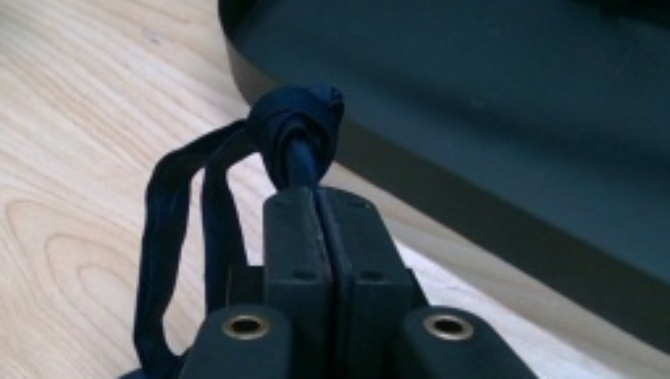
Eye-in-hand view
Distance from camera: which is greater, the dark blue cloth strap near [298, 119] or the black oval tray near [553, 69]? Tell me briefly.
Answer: It would be the black oval tray.
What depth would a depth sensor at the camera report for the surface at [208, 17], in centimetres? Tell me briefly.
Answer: 29.7 cm from the camera.
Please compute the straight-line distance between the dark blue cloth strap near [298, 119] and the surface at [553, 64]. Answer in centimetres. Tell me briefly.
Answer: Approximately 15.2 cm.
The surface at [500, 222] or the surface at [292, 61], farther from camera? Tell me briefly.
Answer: It's the surface at [292, 61].
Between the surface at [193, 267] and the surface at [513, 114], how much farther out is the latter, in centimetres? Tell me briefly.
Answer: 3.7 cm.
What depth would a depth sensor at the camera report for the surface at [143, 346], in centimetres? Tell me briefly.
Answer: It's 16.7 cm away.
